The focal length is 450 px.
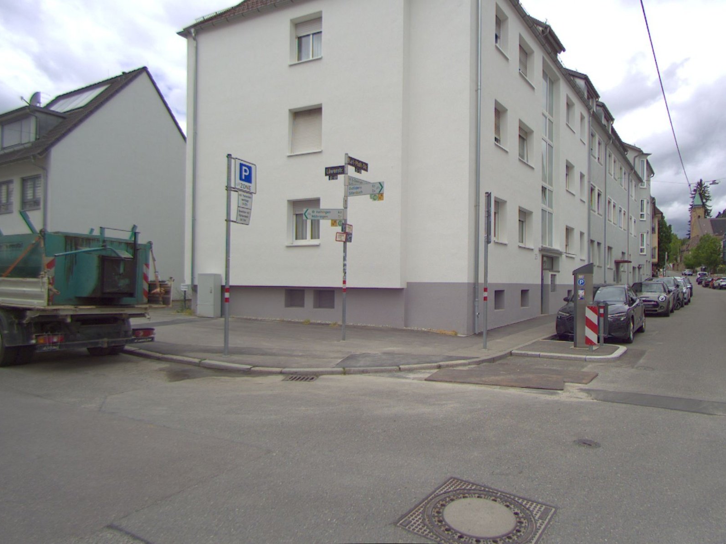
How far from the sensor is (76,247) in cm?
721

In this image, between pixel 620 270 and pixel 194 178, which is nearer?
pixel 194 178

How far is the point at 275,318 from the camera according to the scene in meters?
14.4

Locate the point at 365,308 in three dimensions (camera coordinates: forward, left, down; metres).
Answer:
(13.16, -0.10, 1.05)

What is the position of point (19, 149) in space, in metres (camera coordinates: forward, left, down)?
(20.52, 14.89, -5.13)

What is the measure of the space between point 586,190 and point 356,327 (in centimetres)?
1831

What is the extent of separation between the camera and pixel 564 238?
20.0 metres

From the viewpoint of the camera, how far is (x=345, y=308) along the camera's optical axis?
1350cm

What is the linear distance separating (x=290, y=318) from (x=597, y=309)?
8847 millimetres

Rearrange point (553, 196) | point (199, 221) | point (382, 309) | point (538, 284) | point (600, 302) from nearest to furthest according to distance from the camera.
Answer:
point (600, 302) → point (382, 309) → point (199, 221) → point (538, 284) → point (553, 196)

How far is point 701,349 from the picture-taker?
8.95 m

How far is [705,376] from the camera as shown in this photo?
6.56 m

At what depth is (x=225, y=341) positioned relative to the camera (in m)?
9.99

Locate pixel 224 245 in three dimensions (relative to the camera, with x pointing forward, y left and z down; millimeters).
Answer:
(15378, 4612, -848)

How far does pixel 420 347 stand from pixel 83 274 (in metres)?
6.18

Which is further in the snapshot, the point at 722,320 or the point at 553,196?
the point at 553,196

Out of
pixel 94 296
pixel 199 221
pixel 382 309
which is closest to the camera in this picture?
pixel 94 296

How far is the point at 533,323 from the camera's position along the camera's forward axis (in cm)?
1333

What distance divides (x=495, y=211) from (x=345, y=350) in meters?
7.48

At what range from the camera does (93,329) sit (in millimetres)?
7979

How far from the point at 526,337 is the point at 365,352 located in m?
4.23

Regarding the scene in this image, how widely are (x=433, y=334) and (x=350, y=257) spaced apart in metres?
3.48
